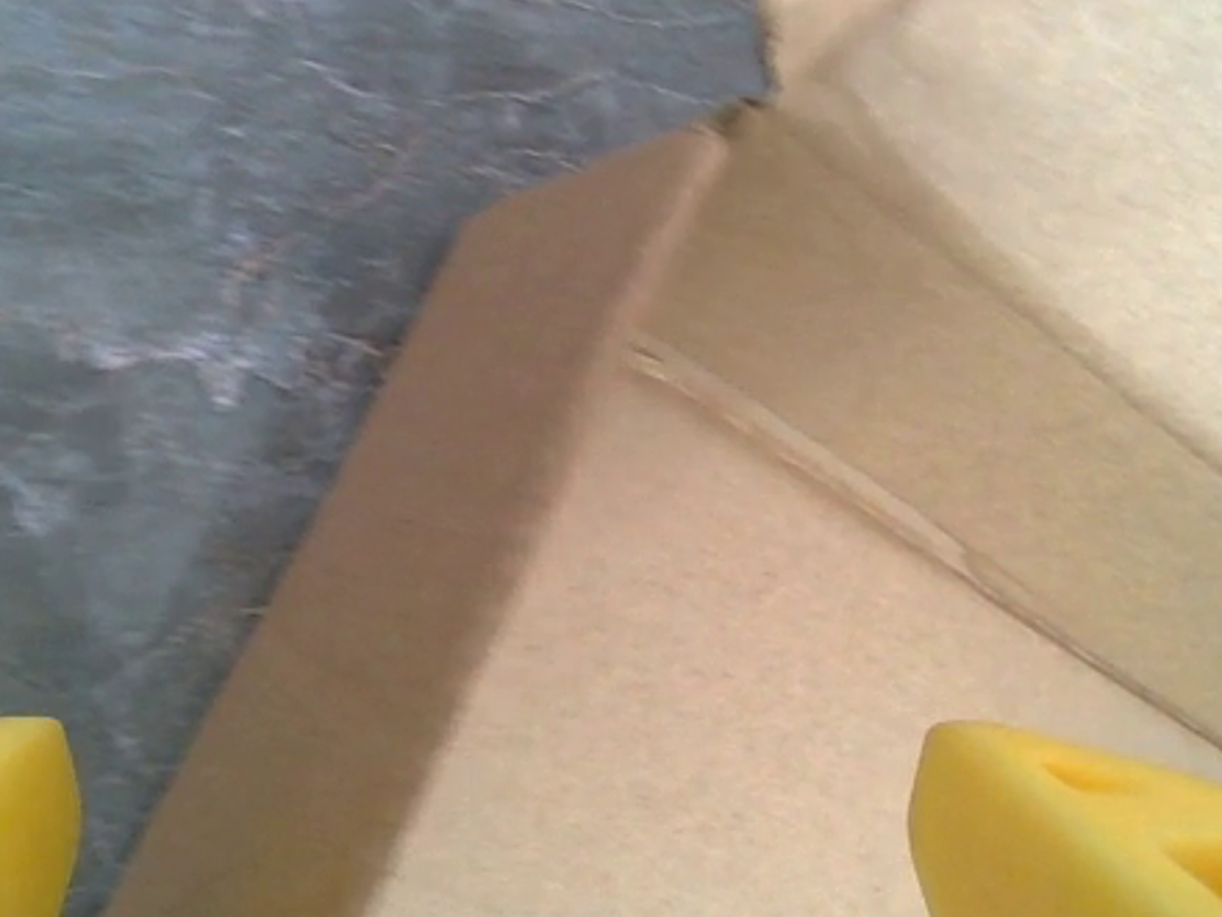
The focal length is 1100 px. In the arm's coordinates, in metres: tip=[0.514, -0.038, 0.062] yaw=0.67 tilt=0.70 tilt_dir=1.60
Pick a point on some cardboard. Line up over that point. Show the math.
Cardboard: pixel (759, 468)
Spot straight below the gripper: (330, 679)
Gap right in the picture ~ 0.066 m
Gap up in the picture ~ 0.025 m
Picture right, in the arm's axes = (cos(yaw), sin(yaw)) = (cos(0.67), sin(0.67)) = (0.784, 0.621)
Picture up, in the arm's axes = (-sin(yaw), cos(yaw)) = (-0.621, 0.784)
Move = gap right * picture right + gap up * picture up = 0.066 * (0.784, 0.621) + 0.025 * (-0.621, 0.784) = (0.036, 0.061) m
New position = tip + move = (0.514, -0.038) + (0.036, 0.061) = (0.550, 0.023) m
Distance to move = sqrt(0.036**2 + 0.061**2) = 0.071 m
Lined up before the move (within 0.02 m)? 0.071 >= 0.02, so no
